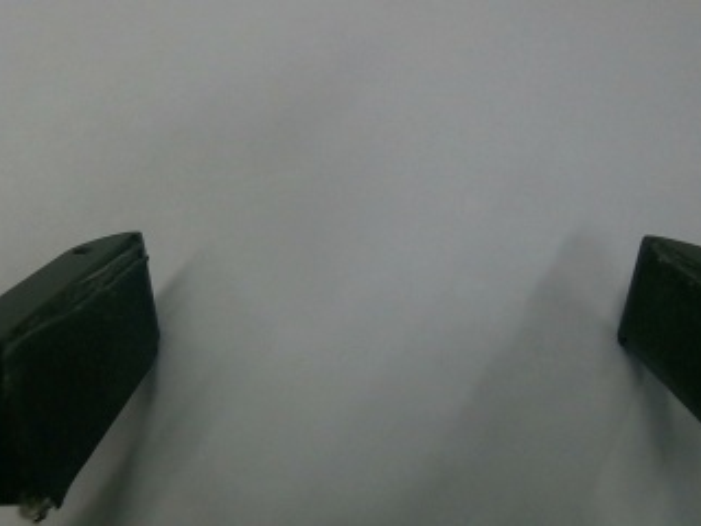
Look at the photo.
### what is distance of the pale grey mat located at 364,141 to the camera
roughly 4.8 inches

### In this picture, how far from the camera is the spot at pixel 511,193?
roughly 4.5 inches

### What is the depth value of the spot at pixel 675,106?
roughly 5.0 inches

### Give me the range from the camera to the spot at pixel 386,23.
roughly 5.4 inches

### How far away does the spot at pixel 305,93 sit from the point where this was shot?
roughly 5.0 inches

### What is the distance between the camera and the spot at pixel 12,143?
roughly 4.7 inches

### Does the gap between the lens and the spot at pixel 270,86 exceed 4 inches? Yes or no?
yes

